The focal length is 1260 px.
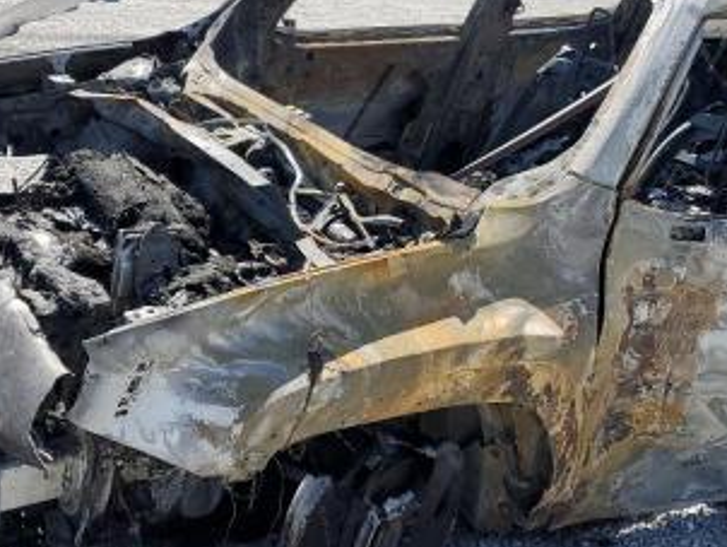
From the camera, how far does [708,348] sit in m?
3.80

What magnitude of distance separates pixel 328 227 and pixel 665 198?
1.35 meters

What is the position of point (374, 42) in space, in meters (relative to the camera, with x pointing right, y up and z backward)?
(0.05, 1.02, -5.55)

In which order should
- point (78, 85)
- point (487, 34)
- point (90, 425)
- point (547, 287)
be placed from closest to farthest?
point (90, 425), point (547, 287), point (78, 85), point (487, 34)

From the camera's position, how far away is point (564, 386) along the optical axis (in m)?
3.55

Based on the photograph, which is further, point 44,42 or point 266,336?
point 44,42

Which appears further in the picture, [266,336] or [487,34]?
[487,34]

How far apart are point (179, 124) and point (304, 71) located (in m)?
1.26

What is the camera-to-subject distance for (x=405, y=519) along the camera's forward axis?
3523 millimetres

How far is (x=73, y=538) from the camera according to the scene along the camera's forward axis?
315 cm

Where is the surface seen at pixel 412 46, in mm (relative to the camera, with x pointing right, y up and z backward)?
(220, 1011, -5609)

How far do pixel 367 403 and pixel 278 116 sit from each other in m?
1.46

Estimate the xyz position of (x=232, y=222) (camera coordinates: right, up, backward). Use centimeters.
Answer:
(-40, 15, -380)

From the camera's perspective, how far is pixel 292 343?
3125 mm

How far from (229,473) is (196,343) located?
1.13 ft

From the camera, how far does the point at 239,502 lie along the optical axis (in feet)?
12.5

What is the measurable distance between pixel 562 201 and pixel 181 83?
6.02 ft

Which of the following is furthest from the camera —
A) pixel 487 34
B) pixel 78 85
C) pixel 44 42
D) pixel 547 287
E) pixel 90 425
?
pixel 44 42

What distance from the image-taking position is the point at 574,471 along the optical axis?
374 centimetres

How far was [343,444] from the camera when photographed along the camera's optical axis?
367cm

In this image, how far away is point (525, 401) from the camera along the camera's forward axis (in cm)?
351

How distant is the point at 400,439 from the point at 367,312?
55 cm
